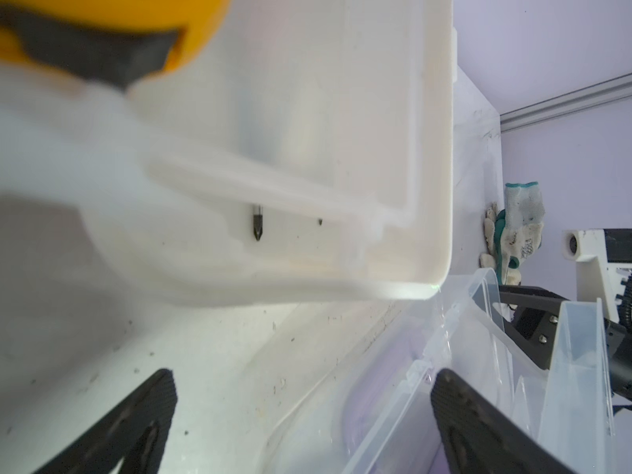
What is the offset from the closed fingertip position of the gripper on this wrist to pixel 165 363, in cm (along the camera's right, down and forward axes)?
(-6.4, 0.2, 2.0)

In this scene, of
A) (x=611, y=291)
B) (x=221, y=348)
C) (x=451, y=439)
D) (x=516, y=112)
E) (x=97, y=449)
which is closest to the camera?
(x=97, y=449)

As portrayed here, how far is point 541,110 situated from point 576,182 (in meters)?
0.151

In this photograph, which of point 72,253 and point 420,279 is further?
point 420,279

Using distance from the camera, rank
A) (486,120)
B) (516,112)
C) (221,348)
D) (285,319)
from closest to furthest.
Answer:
1. (221,348)
2. (285,319)
3. (486,120)
4. (516,112)

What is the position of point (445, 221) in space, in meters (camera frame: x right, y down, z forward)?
(0.066, -0.008, 0.137)

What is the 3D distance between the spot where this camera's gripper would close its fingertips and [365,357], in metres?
0.128

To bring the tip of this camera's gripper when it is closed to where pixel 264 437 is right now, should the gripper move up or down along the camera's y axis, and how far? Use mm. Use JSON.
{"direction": "down", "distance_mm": 55}

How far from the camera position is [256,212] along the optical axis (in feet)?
0.484

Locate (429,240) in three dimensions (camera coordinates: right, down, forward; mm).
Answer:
(60, 2, 142)

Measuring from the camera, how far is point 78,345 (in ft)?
0.315

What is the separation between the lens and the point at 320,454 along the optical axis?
0.572ft

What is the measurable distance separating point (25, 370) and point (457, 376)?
0.144 meters

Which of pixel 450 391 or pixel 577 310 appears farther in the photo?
pixel 577 310

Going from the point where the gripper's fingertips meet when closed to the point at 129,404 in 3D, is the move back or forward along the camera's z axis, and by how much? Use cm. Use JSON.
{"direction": "back", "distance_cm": 2.1}

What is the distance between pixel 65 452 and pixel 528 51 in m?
0.581

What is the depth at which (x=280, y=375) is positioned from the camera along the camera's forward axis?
0.156 meters

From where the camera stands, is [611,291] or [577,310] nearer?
[577,310]

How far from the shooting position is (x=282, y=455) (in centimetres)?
15.5

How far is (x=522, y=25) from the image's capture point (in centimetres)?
34.7

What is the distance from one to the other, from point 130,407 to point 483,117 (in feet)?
1.907

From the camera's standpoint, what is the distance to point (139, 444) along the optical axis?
79 millimetres

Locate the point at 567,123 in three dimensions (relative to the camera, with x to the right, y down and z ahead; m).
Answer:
(0.501, -0.214, 0.540)

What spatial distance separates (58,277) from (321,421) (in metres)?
0.162

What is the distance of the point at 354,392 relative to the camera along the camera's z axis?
0.659ft

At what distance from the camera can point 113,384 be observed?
4.04 inches
